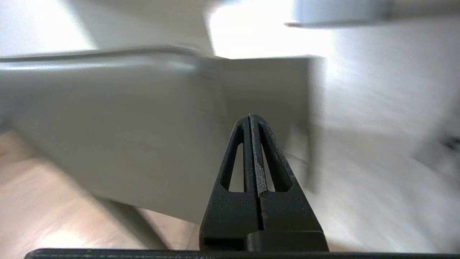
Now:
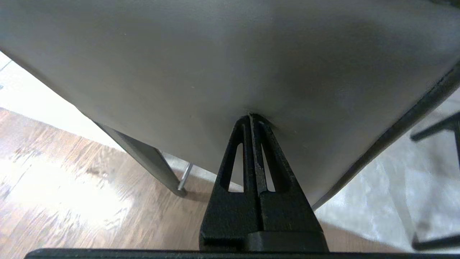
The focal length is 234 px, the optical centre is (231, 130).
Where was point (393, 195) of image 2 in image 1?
[425, 235]
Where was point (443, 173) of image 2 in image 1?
out of view
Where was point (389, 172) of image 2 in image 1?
[416, 212]
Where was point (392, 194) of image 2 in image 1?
[424, 233]
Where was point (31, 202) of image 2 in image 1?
[75, 233]
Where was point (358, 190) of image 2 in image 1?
[385, 229]
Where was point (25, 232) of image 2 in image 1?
out of view
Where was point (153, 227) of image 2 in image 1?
out of view
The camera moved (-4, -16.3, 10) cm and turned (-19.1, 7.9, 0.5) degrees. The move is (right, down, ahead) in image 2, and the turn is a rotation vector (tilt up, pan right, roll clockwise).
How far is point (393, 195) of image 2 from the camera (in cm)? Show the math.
Same point in image 1: (425, 235)
Lens distortion: small
With the camera's turn undone = (425, 235) rotated by (19.1, -7.9, -0.5) degrees = (364, 144)
Disparity in y = 144 - 195 = -51 px
Pixels from centre = 144 - 130 = 14 px
Depth = (focal length × move down - pixels from centre × move ahead) / disparity = (234 × (-16.3) - 14 × 10) / (-51) = (-3814.2 - 140) / (-51) = -3954.2 / (-51) = 77.5 cm
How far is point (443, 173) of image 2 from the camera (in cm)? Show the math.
Same point in image 1: out of view, so can't triangulate
Depth by eye ≈ 79.4 cm
